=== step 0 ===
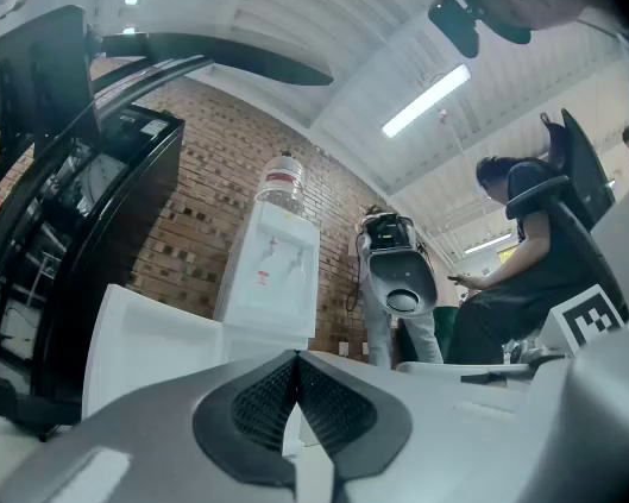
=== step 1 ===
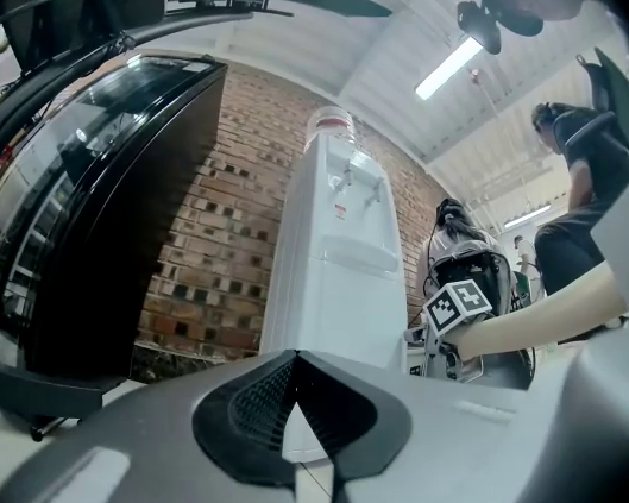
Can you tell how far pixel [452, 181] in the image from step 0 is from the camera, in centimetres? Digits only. 266
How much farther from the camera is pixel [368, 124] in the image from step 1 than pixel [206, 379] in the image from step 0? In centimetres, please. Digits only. 182
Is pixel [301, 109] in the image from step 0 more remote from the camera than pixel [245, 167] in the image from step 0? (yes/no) yes
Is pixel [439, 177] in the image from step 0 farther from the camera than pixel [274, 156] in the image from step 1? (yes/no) yes
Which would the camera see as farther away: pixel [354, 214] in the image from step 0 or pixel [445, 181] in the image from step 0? pixel [445, 181] in the image from step 0
